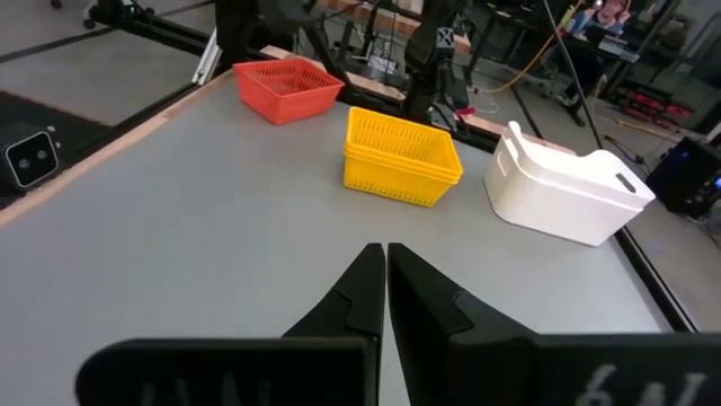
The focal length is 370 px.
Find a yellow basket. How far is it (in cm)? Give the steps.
Pixel: (403, 167)
Edge pixels: (346, 146), (461, 174)
Size in the image = √((461 - 346)² + (174 - 146)²) = 118 px
True size ≈ 14.5 cm
Depth = focal length · true size / size in the image = 370 · 14.5 / 118 = 45.5 cm
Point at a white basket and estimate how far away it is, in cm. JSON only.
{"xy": [567, 195], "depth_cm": 48.9}
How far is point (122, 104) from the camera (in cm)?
199.8
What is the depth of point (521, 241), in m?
0.503
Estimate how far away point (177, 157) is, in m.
0.443
